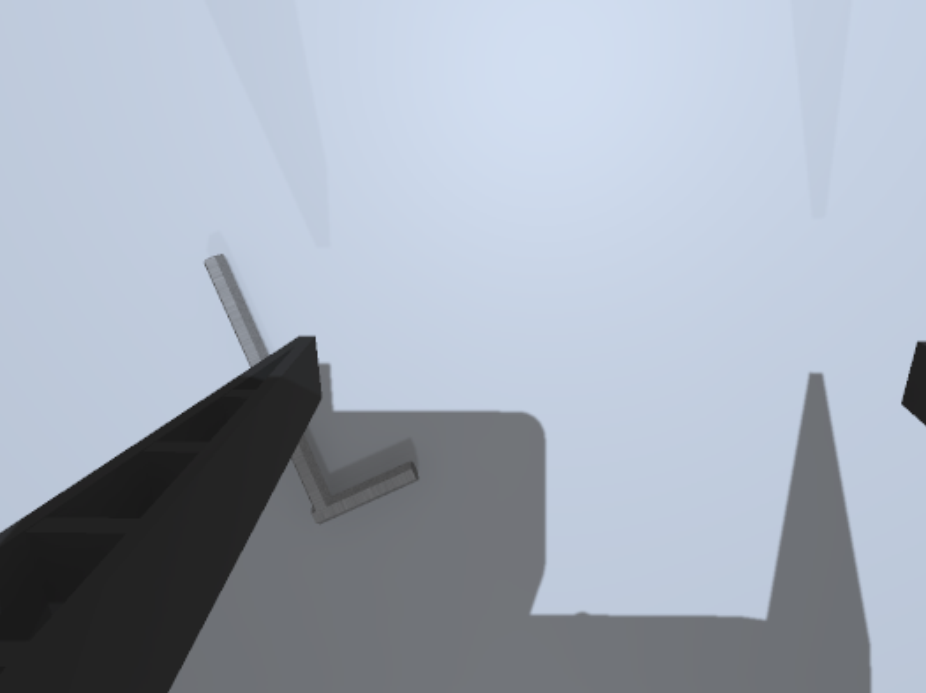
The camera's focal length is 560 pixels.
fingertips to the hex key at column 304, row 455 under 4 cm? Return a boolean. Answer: False
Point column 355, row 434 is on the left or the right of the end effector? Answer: Left
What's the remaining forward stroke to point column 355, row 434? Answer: 1.5 cm
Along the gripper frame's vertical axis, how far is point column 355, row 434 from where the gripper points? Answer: 2.5 cm down
